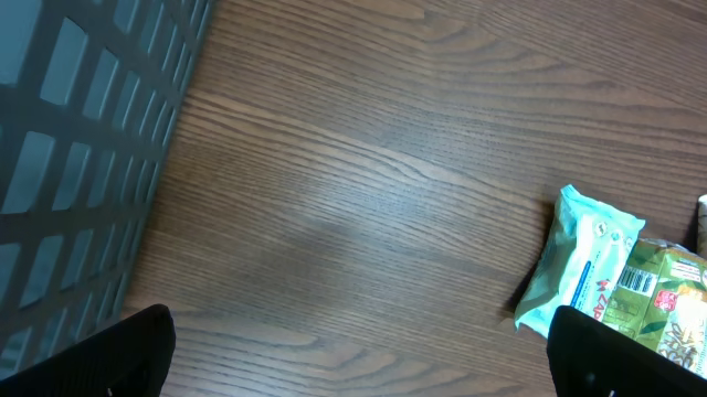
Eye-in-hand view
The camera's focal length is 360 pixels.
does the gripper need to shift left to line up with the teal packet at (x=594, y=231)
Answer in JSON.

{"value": false}

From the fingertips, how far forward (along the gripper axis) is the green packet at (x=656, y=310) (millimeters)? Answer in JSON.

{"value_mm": 152}

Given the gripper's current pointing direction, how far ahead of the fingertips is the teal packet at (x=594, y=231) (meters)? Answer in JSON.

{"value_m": 0.172}

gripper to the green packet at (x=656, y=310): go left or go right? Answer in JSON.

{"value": "right"}

